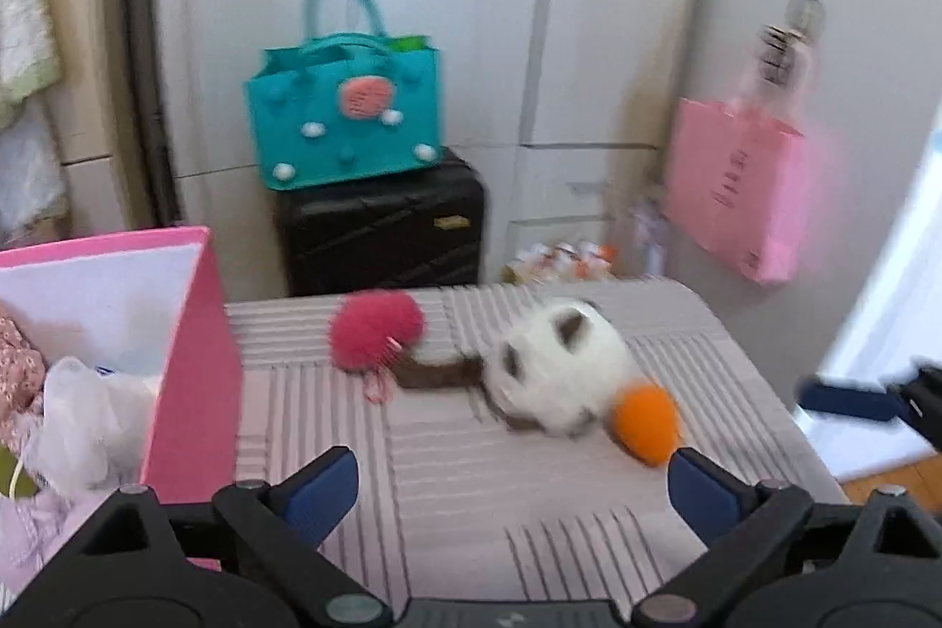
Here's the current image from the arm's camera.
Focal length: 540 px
Q: Would a sleeve tailored to the fluffy pink pompom be too loose on the teal bag at x=343, y=105?
[A] yes
[B] no
A: B
Q: Is the pink storage box at x=128, y=303 closer to the image's left edge than to its right edge?
[A] yes
[B] no
A: A
